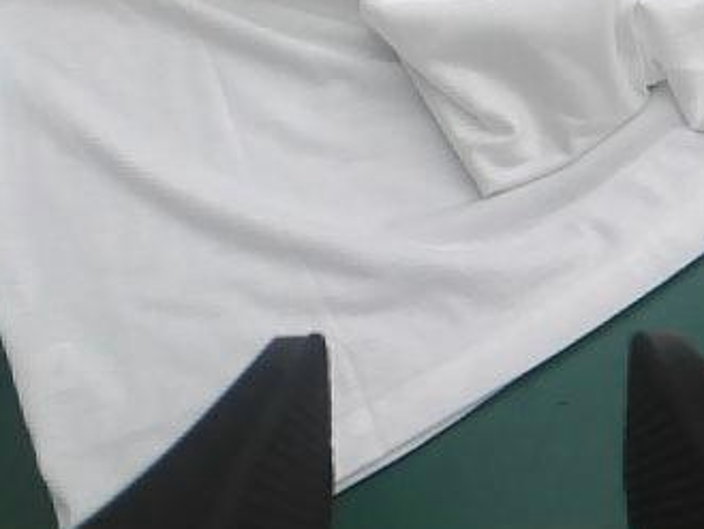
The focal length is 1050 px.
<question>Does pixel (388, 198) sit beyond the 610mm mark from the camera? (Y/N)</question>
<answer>N</answer>
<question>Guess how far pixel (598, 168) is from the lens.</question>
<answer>427mm</answer>
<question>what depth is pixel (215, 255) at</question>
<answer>452mm</answer>
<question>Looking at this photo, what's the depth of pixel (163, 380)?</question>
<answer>433mm</answer>
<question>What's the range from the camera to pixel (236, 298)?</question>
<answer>441mm</answer>
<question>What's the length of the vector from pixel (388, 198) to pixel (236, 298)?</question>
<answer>74mm</answer>
